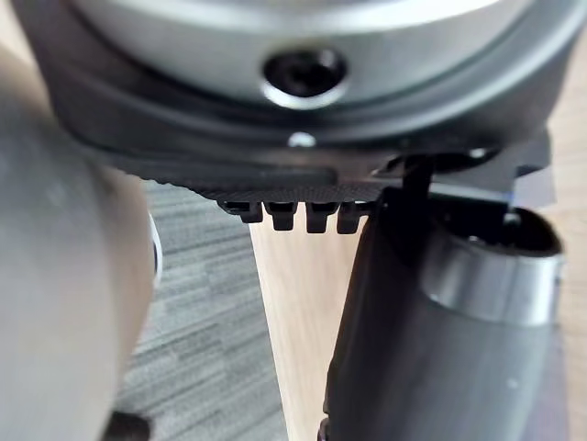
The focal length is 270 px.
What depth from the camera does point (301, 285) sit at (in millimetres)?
661

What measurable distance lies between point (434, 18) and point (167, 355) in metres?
0.655

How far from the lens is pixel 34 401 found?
0.082 m

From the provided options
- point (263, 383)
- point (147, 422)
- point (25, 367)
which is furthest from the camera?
point (263, 383)

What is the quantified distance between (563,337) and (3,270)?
0.664 meters

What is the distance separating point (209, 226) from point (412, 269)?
60.2 cm

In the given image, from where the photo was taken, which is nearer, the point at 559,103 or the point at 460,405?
the point at 460,405

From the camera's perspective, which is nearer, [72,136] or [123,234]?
[72,136]

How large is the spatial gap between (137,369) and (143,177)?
0.605 metres

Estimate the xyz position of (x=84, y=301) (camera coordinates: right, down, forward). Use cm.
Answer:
(-8.1, 2.4, 10.1)

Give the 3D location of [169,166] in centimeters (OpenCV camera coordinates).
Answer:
(-3.1, -1.6, 6.1)

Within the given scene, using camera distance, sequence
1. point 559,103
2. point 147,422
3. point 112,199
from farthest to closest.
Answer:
point 147,422, point 559,103, point 112,199

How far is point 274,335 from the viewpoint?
669 millimetres

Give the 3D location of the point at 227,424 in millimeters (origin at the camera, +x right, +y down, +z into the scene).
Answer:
(-174, 421, 617)

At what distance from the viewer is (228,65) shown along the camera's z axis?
0.045 meters

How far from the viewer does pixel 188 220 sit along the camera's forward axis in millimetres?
583

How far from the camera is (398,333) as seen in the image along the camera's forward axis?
0.054 metres

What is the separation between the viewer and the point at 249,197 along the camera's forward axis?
9.0cm

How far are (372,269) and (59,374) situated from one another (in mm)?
109

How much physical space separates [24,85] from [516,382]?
0.156 m

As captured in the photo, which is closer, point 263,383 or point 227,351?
point 227,351

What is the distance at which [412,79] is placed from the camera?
0.046 m

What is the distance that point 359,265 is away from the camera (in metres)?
0.069
